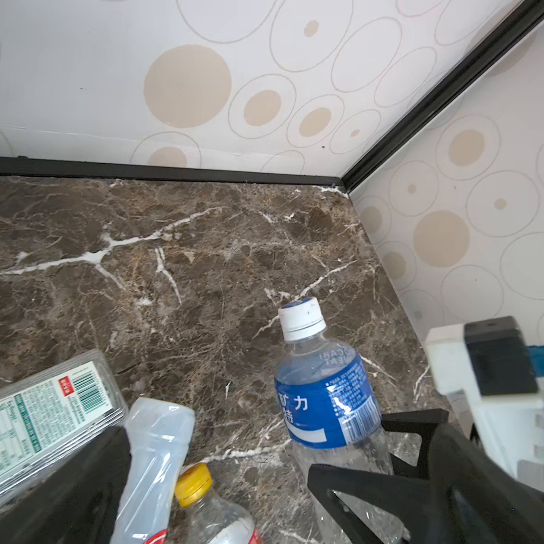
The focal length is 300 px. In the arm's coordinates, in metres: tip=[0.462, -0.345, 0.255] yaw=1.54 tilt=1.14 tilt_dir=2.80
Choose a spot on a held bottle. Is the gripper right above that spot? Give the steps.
Held bottle: at (325, 390)
Spot straight below the gripper: (124, 469)
Gap right in the image ≈ 0.076 m
Gap up in the image ≈ 0.037 m
Image right, in the arm's axes = (cos(yaw), sin(yaw)) = (cos(1.54), sin(1.54)) = (0.031, 1.000)
Image up, in the arm's axes = (-sin(yaw), cos(yaw)) = (-1.000, 0.031)
Move = gap right * image right + gap up * image up = 0.076 * (0.031, 1.000) + 0.037 * (-1.000, 0.031) = (-0.035, 0.077) m
New position = tip + move = (0.462, -0.345) + (-0.035, 0.077) = (0.427, -0.268) m
Distance to move = sqrt((-0.035)^2 + 0.077^2) = 0.085 m
Lined up (within 0.02 m)? 0.085 >= 0.02, so no
